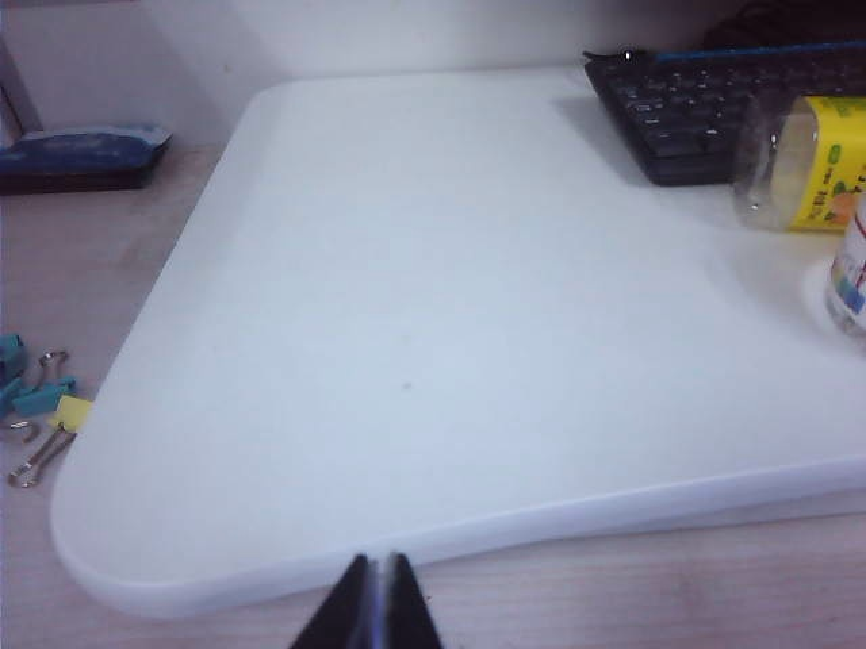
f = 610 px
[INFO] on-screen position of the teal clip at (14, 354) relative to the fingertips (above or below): Above.
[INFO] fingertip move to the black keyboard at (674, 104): 14.7 centimetres right, 1.5 centimetres up, 33.4 centimetres forward.
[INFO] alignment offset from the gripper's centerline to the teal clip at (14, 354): 22.4 centimetres left, 9.5 centimetres down.
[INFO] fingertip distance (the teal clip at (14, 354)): 32.5 centimetres.
